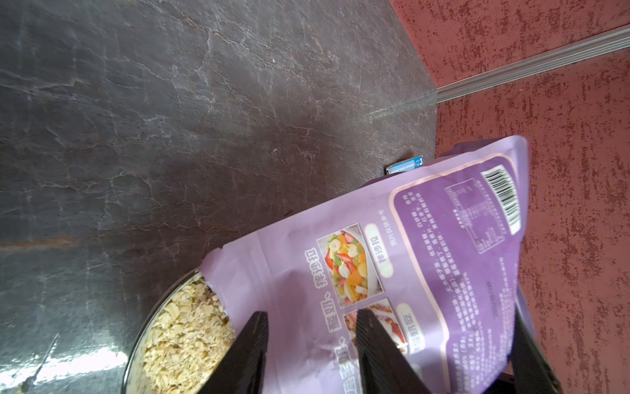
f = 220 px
> I need to know which is nearer the camera, the spot at pixel <435, 365> or the spot at pixel <313, 84>.
The spot at pixel <435, 365>
> is the bowl seen at <177, 341> closer than 29 cm to the camera
Yes or no?
Yes
> the depth at the spot at pixel <190, 184>? Answer in cm.
About 19.1 cm
> distance camera the spot at pixel <562, 366>
Answer in cm.
About 46.5 cm
